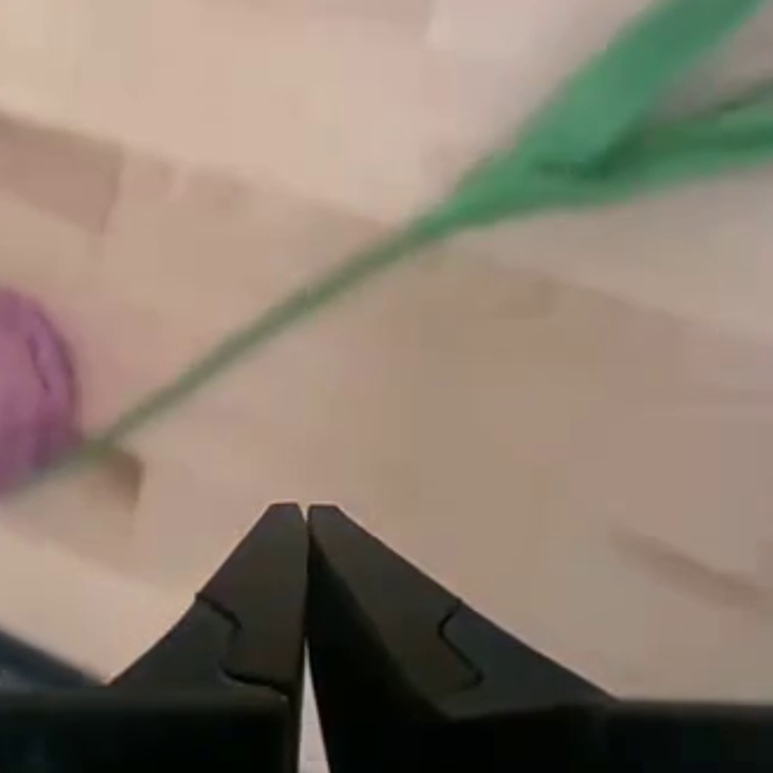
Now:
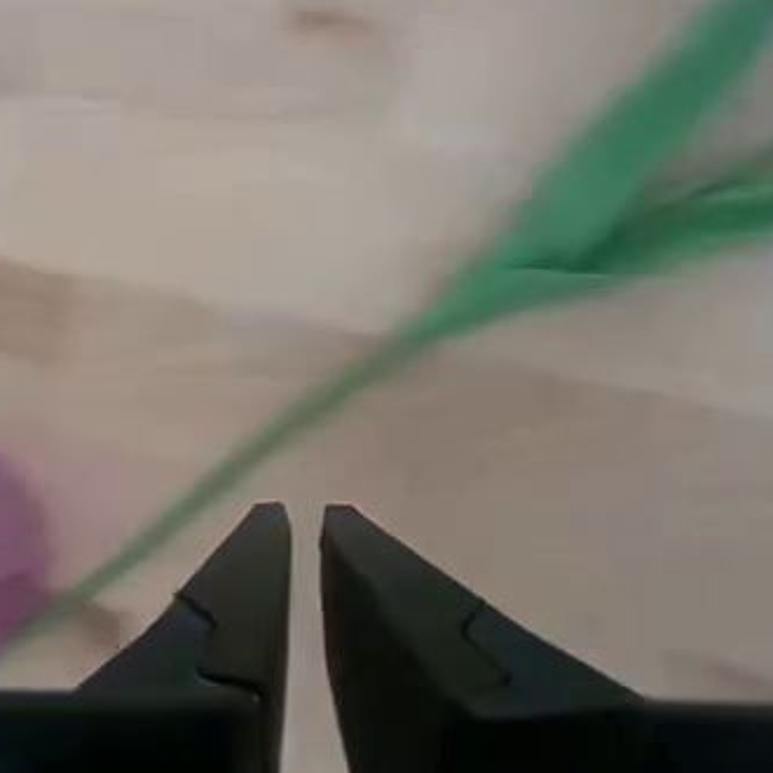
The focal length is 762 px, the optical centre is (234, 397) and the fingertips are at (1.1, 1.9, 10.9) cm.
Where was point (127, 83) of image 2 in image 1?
out of view
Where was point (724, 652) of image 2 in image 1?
[688, 546]
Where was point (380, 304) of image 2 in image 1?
[400, 197]
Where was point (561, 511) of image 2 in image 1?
[542, 401]
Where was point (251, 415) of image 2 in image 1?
[272, 288]
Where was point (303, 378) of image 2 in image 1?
[323, 258]
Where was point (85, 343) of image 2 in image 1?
[131, 209]
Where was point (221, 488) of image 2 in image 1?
[238, 353]
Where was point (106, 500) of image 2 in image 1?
[135, 352]
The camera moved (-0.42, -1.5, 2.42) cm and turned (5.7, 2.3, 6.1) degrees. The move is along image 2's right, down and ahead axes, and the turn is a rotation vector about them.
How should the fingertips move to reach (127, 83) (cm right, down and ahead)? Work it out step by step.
In image 1: out of view, so can't triangulate
Estimated depth: about 19.5 cm
Right of the camera = (x - centre x) * depth / focal length = (127 - 234) * 19.5 / 762 = -2.7 cm
Down from the camera = (y - centre y) * depth / focal length = (83 - 397) * 19.5 / 762 = -8.0 cm
From the fingertips = (right, down, depth) - fingertips = (-2.7, -8.0, 19.5) - (1.1, 1.9, 10.9) = (-3.8, -9.9, 8.6) cm
Between the fingers? no
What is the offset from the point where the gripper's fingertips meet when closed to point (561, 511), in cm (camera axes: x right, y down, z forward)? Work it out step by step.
In image 1: (542, 401)
Lens distortion: small
Without the rotation = (542, 401) rotated by (-5.7, -2.3, -6.1) degrees = (511, 445)
Parallax in y = 445 - 511 = -66 px
Pixels from centre = 445 - 397 = 48 px
Depth = (focal length * move down - pixels from centre * move ahead) / parallax = (762 * (-1.5) - 48 * 2.42) / (-66) = (-1143 - 116.16) / (-66) = -1259.16 / (-66) = 19.1 cm
Right of the camera = (x - centre x) * depth / focal length = (561 - 234) * 19.1 / 762 = 8.2 cm
Down from the camera = (y - centre y) * depth / focal length = (511 - 397) * 19.1 / 762 = 2.9 cm
From the fingertips = (right, down, depth) - fingertips = (8.2, 2.9, 19.1) - (1.1, 1.9, 10.9) = (7.1, 1.0, 8.2) cm
Between the fingers? no
